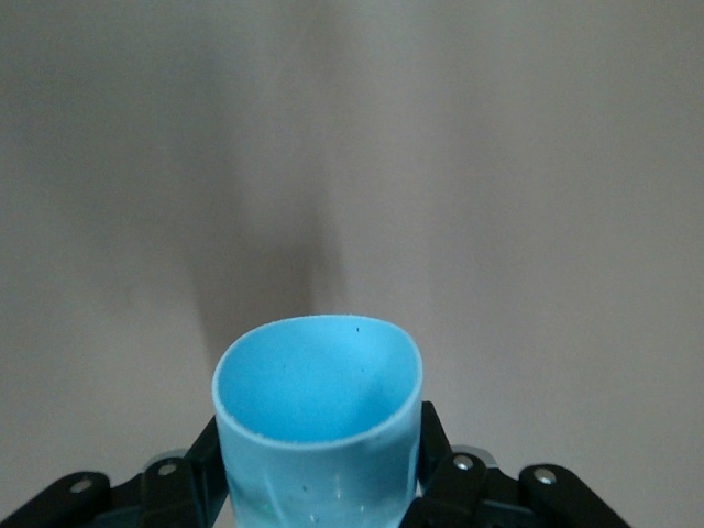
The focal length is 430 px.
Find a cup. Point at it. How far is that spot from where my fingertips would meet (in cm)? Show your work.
Where the fingertips would meet: at (326, 420), depth ≈ 16.4 cm
Cup: at (316, 393), depth ≈ 17.5 cm
Ahead = object depth - fingertip depth = 17.5 - 16.4 = 1.1 cm
Right of the fingertips ≈ -0.5 cm
Down from the fingertips ≈ -0.7 cm
Total distance = √(ahead² + right² + down²) = √(1.1² + (-0.5)² + (-0.7)²) = 1.4 cm
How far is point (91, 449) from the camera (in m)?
0.223
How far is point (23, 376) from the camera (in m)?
0.217
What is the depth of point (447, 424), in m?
0.257
